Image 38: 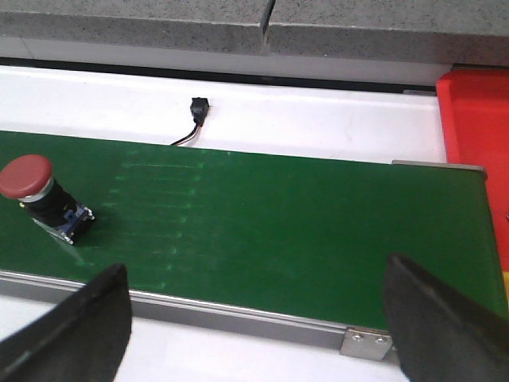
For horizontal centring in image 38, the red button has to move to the right.
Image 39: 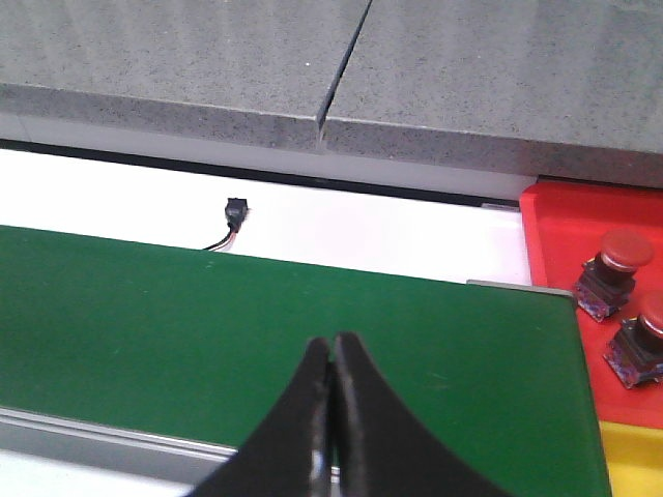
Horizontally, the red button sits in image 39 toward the right.
